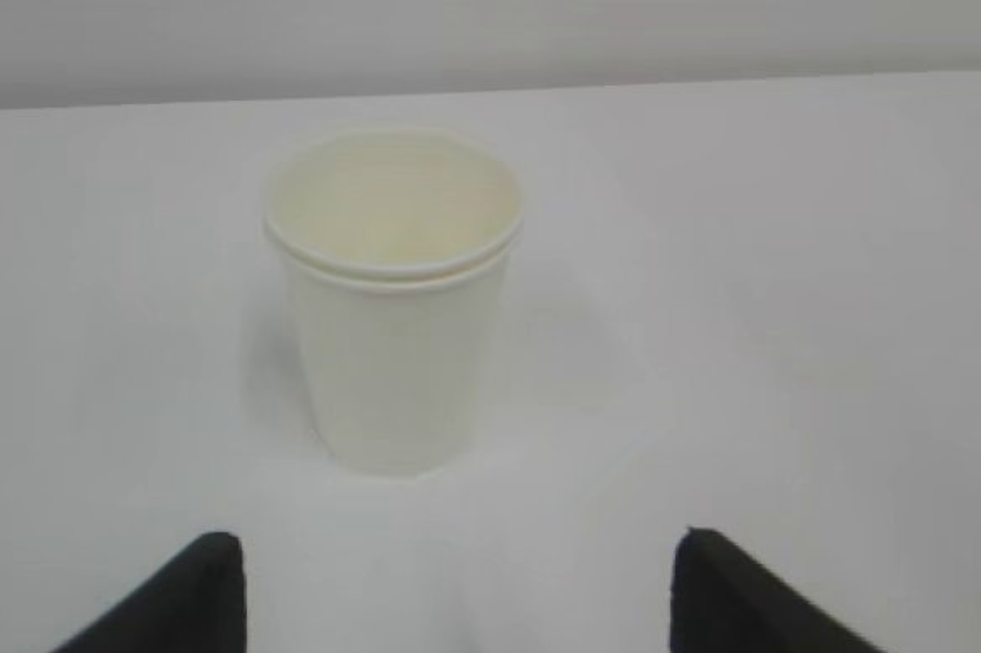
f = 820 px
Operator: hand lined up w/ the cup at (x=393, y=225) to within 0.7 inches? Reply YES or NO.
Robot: NO
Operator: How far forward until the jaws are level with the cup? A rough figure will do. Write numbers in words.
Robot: six inches
